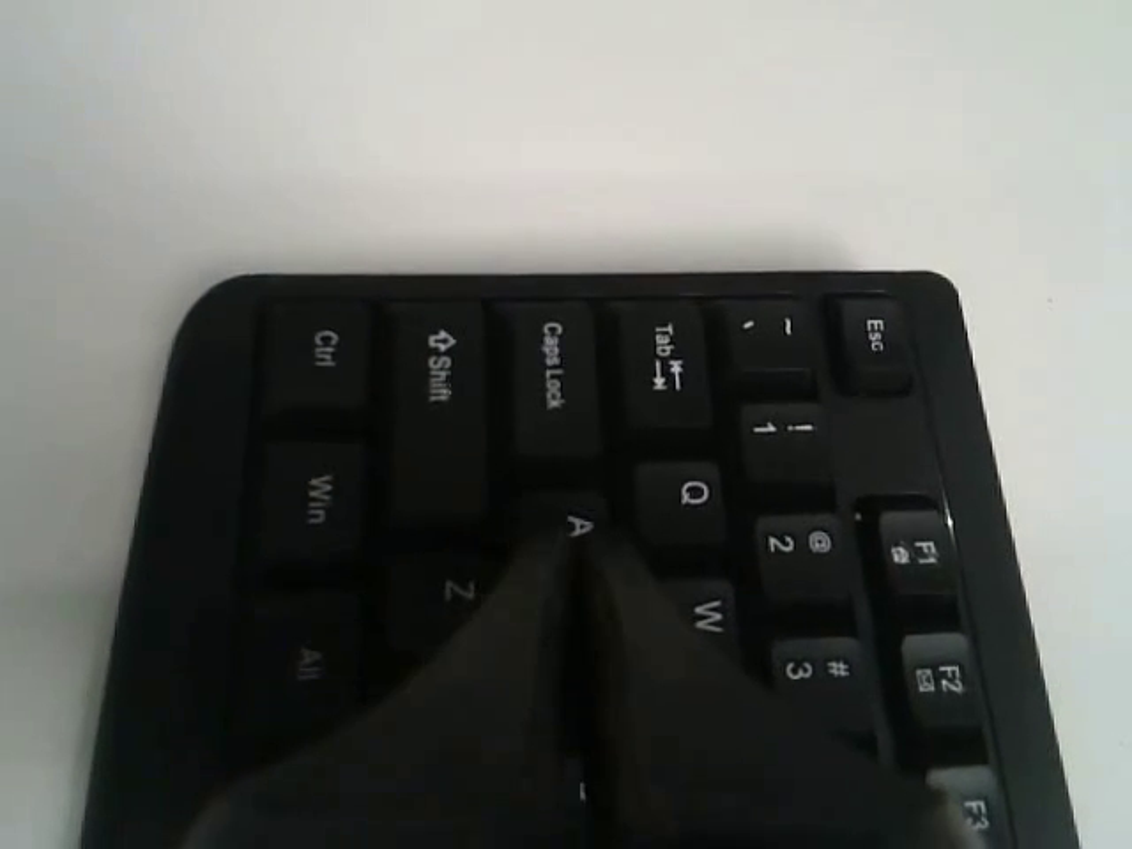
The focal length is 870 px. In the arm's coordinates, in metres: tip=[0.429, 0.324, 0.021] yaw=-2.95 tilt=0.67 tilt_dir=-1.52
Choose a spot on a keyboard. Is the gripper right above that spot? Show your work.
Keyboard: at (363, 437)
Spot straight below the gripper: (549, 639)
Offset right in the picture ≈ -0.033 m
Offset up in the picture ≈ 0.030 m
Picture right, in the arm's axes = (cos(yaw), sin(yaw)) = (cos(-2.95), sin(-2.95)) = (-0.982, -0.190)
Picture up, in the arm's axes = (-sin(yaw), cos(yaw)) = (0.190, -0.982)
Move = offset right × picture right + offset up × picture up = -0.033 × (-0.982, -0.190) + 0.030 × (0.190, -0.982) = (0.038, -0.023) m
New position = tip + move = (0.429, 0.324) + (0.038, -0.023) = (0.467, 0.301) m
Distance to move = √(0.038² + (-0.023)²) = 0.044 m
Lined up (within 0.02 m)? 0.044 ≥ 0.02, so no
